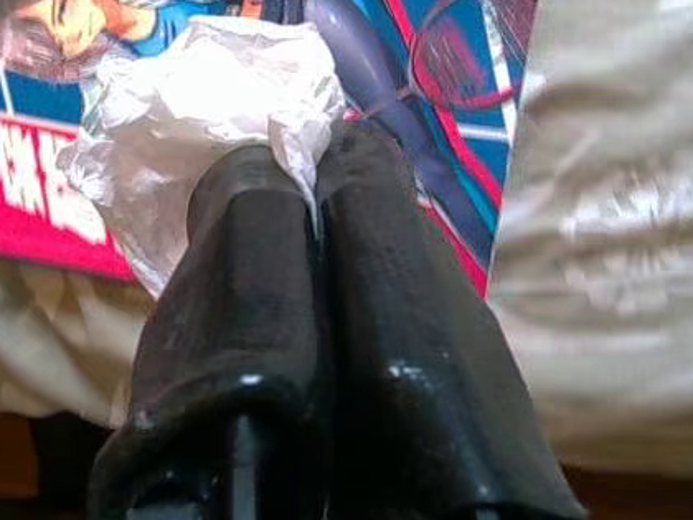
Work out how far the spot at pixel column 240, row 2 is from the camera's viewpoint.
0.243 metres
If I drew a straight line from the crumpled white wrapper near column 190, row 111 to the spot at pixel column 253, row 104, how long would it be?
0.009 metres
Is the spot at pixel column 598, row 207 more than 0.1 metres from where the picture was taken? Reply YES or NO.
YES
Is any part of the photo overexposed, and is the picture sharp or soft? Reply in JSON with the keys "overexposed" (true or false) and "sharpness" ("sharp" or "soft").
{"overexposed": true, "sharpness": "soft"}
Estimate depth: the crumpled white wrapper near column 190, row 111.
0.093 metres
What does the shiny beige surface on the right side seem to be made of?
It seems to be made of a smooth, satin-like fabric.
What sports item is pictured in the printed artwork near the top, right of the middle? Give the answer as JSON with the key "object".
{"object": "racket"}
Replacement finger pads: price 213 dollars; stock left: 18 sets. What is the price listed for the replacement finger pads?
213 dollars
